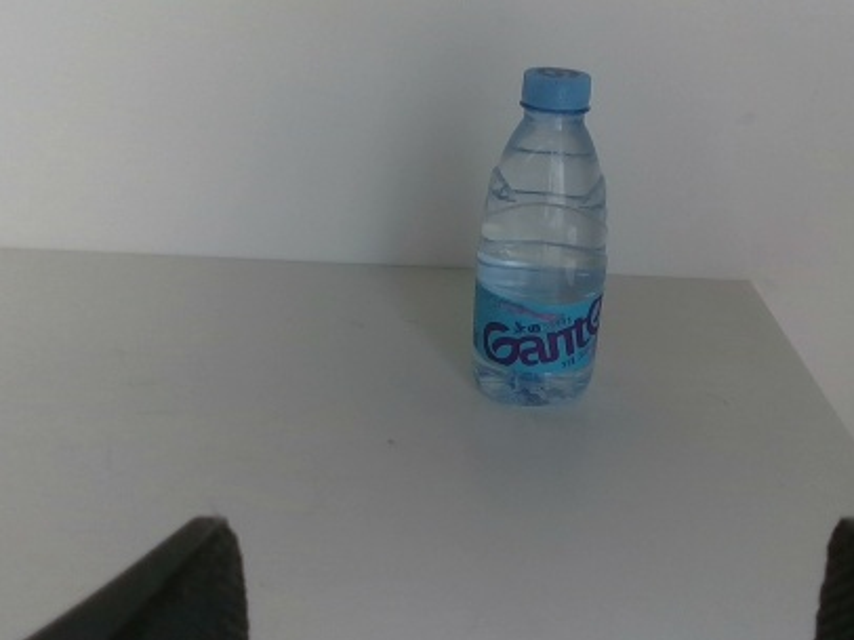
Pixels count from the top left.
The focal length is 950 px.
I'm aiming for the bottle near [541, 243]: left or right from here? Answer in a sentence. The side of the gripper that the bottle near [541, 243] is on is the right.
Along the tool's pointing axis, how far past the tip is the bottle near [541, 243]? In centimeters, please. Roughly is fine. Answer in a sentence. In the gripper's forward direction, the gap from the tips to the bottle near [541, 243] measures 36 centimeters.
